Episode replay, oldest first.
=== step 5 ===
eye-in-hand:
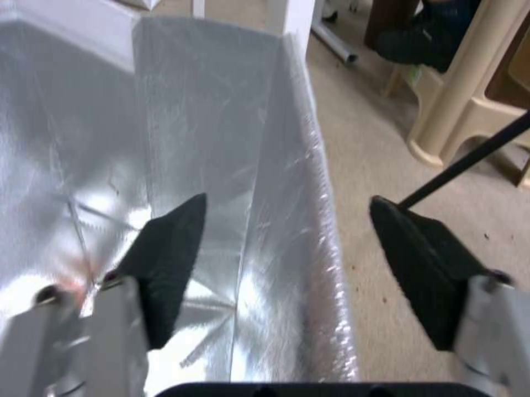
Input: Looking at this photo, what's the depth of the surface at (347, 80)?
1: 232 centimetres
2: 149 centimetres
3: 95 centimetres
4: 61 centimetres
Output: 3
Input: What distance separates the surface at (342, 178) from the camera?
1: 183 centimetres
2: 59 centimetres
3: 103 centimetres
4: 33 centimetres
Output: 2
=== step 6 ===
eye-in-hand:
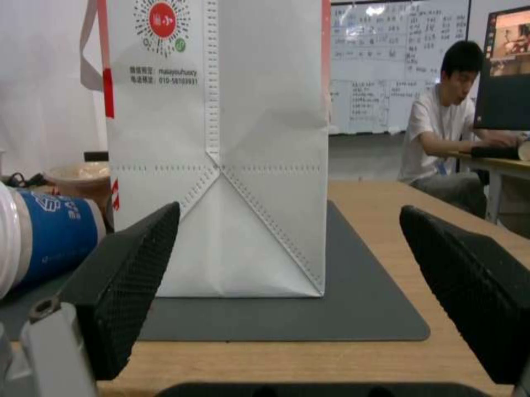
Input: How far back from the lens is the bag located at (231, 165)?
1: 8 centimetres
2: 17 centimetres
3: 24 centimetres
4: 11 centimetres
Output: 3
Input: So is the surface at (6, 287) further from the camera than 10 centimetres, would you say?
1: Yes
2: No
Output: 1
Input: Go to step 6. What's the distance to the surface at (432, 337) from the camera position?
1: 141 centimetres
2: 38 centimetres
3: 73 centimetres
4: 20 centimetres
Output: 4
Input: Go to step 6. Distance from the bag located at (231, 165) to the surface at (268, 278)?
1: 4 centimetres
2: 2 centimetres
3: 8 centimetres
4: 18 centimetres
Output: 3
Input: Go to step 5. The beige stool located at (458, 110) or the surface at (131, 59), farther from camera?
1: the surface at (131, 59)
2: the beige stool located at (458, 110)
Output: 2
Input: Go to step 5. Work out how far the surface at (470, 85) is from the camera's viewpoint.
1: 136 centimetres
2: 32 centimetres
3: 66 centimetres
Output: 3
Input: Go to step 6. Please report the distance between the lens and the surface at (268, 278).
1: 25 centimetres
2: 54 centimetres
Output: 1
